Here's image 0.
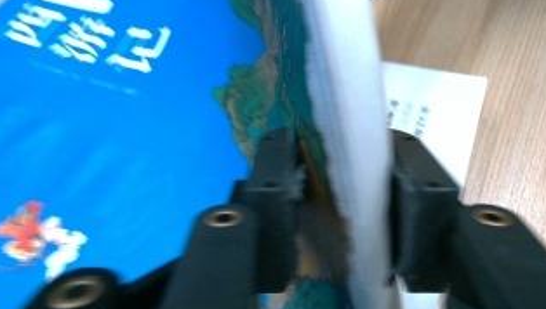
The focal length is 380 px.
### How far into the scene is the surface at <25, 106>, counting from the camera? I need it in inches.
The camera is 8.5 inches from the surface at <25, 106>.

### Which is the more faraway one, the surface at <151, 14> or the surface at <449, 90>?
The surface at <151, 14> is further away.

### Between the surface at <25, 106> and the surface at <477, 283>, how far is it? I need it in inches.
About 9.2 inches apart.

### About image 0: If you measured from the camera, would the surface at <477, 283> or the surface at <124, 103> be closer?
Pretty sure it's the surface at <477, 283>.

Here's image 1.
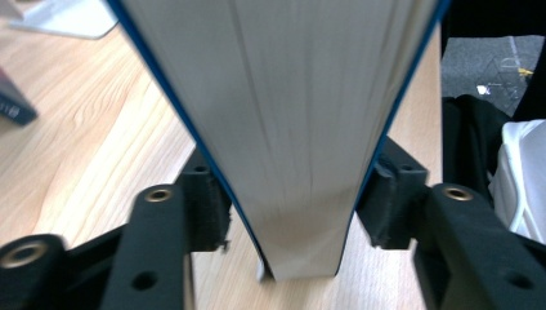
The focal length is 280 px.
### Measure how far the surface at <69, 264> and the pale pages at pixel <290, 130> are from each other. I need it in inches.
They're about 2.2 inches apart.

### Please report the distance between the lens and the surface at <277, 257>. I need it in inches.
I'd say 4.5 inches.

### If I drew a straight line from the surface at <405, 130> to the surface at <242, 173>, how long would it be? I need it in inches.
Close to 6.9 inches.

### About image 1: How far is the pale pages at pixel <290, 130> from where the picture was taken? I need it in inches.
2.4 inches or so.

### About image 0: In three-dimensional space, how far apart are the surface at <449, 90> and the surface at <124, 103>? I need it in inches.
Just about 6.4 inches.

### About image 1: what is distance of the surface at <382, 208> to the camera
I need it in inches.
3.2 inches or so.

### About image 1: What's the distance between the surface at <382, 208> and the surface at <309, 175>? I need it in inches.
Estimated: 1.0 inches.

